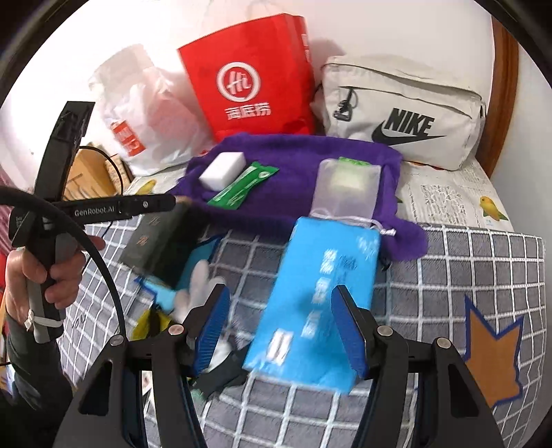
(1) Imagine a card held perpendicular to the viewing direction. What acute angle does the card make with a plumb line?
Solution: roughly 49°
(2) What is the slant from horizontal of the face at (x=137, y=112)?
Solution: roughly 77°
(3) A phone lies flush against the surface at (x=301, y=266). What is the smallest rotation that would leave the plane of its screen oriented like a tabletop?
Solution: roughly 8°
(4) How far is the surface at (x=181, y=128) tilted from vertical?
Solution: roughly 10°
